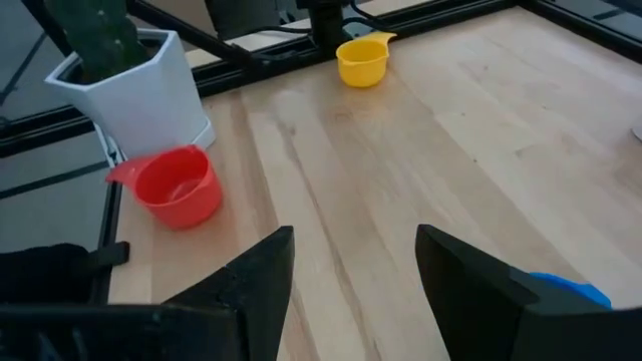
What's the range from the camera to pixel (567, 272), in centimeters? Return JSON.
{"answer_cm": 27.7}

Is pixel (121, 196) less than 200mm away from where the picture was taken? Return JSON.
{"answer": false}

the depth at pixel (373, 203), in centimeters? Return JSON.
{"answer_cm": 35.1}

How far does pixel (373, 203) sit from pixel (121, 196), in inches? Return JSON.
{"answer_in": 12.5}

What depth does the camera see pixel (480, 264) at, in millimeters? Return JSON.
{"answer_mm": 75}

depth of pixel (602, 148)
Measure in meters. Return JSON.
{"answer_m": 0.358}

